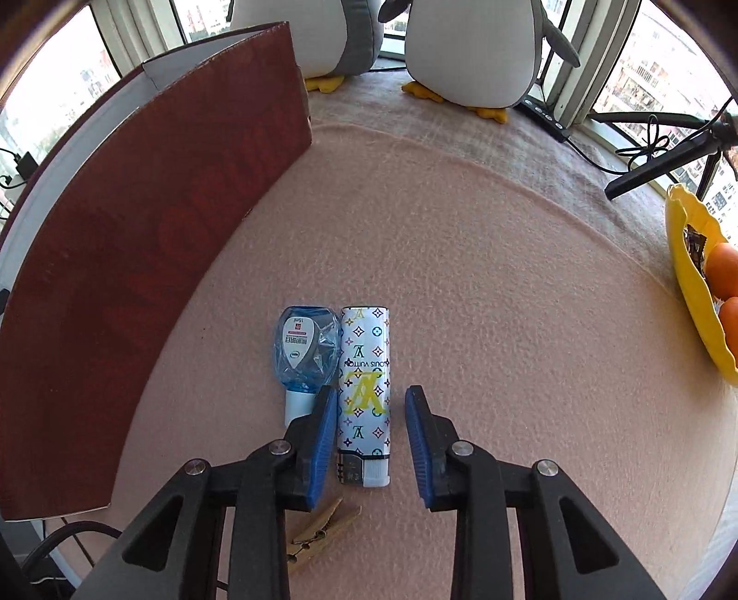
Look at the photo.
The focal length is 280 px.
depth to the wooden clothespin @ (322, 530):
0.099 meters
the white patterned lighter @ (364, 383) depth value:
0.118 meters
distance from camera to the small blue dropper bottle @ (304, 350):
0.116 meters
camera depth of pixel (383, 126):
0.190 meters
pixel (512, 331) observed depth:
0.138 meters
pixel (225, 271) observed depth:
0.148 meters
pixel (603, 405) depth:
0.123 meters
